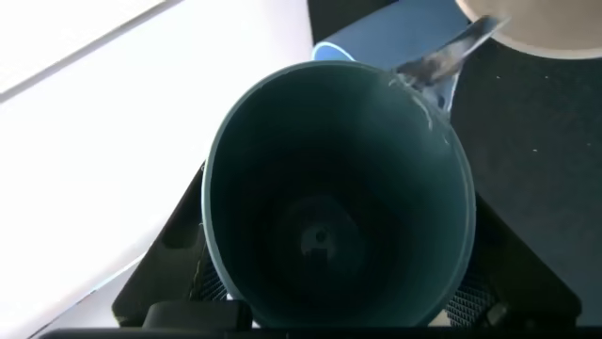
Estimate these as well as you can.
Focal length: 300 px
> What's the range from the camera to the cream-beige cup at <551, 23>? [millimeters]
104 mm
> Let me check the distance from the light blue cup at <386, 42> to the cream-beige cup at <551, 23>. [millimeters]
106 mm
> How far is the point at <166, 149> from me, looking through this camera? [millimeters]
517 mm
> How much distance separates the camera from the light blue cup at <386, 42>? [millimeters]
201 mm
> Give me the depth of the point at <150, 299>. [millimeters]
71 mm
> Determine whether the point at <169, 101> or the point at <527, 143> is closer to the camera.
the point at <527, 143>
